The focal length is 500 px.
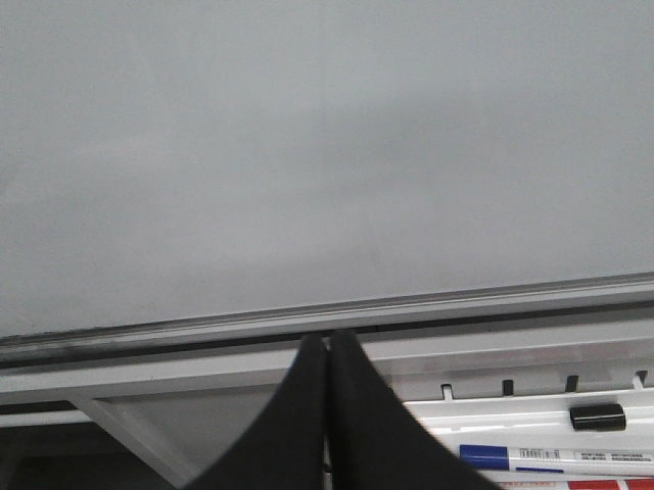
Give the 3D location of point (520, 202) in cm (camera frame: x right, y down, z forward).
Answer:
(8.2, -1.4, 21.7)

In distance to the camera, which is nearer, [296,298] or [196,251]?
[196,251]

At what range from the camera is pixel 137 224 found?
0.784ft

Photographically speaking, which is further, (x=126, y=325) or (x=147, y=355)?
(x=147, y=355)

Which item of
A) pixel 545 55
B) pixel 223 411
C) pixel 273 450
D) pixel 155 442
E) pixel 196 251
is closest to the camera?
pixel 273 450

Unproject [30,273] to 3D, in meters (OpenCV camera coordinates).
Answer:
(-0.160, 0.021, 0.268)

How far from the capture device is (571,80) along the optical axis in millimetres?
179

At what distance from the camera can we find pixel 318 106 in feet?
0.63

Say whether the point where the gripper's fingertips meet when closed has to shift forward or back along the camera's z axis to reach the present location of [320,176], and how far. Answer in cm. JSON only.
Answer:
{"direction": "forward", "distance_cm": 9.6}

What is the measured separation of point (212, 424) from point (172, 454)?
0.08 meters

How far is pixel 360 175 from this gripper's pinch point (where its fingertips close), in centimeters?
11.1

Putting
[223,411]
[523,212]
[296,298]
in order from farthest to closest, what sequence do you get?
[223,411], [296,298], [523,212]

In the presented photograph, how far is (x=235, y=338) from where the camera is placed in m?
0.29

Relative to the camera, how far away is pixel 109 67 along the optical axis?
0.18 m

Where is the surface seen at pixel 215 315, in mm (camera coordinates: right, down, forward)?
(-66, 46, 286)

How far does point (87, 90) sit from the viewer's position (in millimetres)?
191

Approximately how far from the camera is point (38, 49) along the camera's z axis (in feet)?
0.59

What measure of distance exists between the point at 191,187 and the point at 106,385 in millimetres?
194

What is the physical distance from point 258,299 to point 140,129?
0.368ft

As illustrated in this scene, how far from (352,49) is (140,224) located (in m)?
0.13

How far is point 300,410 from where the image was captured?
80 millimetres

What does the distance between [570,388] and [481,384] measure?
0.189ft

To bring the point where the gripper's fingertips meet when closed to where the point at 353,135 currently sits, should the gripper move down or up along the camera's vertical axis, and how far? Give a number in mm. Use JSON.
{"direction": "up", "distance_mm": 71}

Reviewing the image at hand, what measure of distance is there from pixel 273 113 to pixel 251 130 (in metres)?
0.01

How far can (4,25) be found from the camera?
0.17 metres

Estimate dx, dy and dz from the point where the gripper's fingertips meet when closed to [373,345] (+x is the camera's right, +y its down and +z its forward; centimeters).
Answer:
(2.6, 3.7, 19.3)

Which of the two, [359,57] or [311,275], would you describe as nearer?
[359,57]
